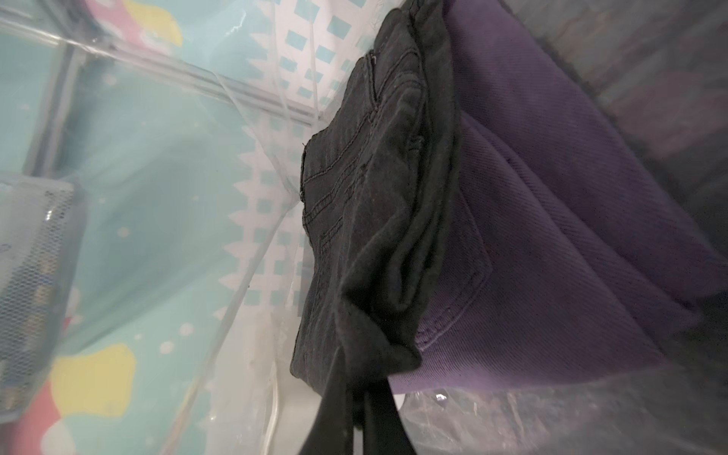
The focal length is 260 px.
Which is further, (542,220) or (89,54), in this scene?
(89,54)

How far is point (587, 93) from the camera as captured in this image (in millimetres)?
123

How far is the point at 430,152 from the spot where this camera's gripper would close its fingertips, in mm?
91

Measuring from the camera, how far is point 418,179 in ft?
0.377

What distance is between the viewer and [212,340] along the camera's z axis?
19.13 inches

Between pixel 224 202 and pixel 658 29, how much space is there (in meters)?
0.574

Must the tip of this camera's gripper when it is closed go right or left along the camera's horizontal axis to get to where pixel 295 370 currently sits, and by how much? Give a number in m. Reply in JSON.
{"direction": "left", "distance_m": 0.060}

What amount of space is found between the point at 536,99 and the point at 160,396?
63.5 centimetres

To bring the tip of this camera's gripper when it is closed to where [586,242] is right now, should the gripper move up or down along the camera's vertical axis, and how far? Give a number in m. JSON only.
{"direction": "up", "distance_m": 0.042}

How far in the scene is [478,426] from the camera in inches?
6.01

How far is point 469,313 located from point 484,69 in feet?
0.427

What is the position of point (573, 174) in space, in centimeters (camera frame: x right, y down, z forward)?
(9.7, -1.9, 11.4)

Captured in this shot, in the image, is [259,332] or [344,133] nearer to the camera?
[344,133]

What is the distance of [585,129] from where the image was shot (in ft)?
0.369

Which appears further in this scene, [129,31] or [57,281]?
[129,31]

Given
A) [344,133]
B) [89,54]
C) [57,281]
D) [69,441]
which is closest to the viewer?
[344,133]

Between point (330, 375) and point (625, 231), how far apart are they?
124 mm

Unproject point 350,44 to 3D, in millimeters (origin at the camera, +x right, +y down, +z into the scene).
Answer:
(-13, -264, 410)

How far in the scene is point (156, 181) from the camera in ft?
1.531

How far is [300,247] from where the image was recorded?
58.2 centimetres

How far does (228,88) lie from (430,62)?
509 millimetres

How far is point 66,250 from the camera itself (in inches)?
12.39

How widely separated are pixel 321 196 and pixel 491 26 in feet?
0.578

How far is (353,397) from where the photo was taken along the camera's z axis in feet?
0.235

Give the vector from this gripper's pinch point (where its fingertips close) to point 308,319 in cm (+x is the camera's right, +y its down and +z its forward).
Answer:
(-4.7, 3.5, 14.2)

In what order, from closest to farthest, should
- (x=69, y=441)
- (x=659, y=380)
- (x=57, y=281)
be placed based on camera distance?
(x=659, y=380) → (x=57, y=281) → (x=69, y=441)

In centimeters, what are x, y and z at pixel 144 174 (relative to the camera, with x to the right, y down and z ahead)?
(-38.7, -7.6, 46.0)
